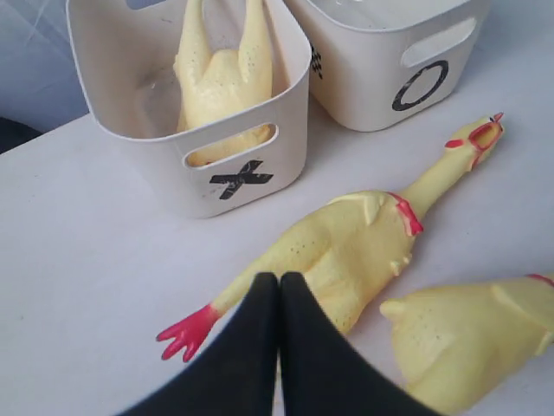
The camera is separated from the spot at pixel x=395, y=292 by 0.371 meters.
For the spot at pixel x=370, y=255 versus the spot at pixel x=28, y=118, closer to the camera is the spot at pixel x=370, y=255.
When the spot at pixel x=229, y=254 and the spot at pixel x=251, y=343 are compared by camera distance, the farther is the spot at pixel x=229, y=254.
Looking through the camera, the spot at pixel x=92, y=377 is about 0.356 meters away.
